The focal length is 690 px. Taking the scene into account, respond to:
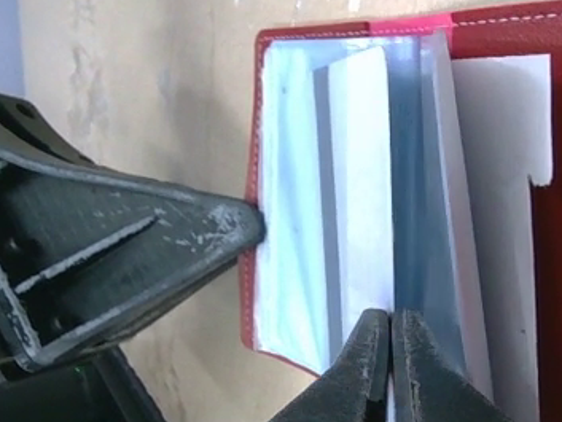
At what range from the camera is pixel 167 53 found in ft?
1.023

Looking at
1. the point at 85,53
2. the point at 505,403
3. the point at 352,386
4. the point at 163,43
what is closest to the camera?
the point at 352,386

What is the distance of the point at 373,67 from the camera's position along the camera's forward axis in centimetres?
14.7

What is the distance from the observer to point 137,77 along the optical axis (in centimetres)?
35.2

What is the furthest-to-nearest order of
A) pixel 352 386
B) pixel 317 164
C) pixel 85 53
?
pixel 85 53, pixel 317 164, pixel 352 386

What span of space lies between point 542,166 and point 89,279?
0.534 ft

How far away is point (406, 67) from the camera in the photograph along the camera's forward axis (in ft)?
0.449

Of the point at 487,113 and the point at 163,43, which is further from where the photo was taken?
the point at 163,43

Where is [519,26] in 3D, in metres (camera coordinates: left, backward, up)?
(-0.044, -0.123, 0.034)

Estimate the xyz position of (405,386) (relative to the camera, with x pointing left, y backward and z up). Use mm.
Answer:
(-18, -97, -25)

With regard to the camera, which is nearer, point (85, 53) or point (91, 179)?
point (91, 179)

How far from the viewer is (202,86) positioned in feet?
0.920

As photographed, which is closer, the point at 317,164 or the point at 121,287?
the point at 317,164

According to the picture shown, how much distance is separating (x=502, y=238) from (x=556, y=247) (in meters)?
0.011

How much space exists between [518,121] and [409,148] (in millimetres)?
24

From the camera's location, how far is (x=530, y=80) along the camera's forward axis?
0.387 ft

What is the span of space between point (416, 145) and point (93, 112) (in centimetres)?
32.9

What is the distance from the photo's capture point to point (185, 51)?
0.294 metres

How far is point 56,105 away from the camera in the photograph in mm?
519

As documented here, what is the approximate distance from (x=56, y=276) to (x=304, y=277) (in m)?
0.087

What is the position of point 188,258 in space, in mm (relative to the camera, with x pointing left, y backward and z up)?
(28, -227, -15)

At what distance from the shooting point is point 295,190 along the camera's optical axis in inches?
7.71

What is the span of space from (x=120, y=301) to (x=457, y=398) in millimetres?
161
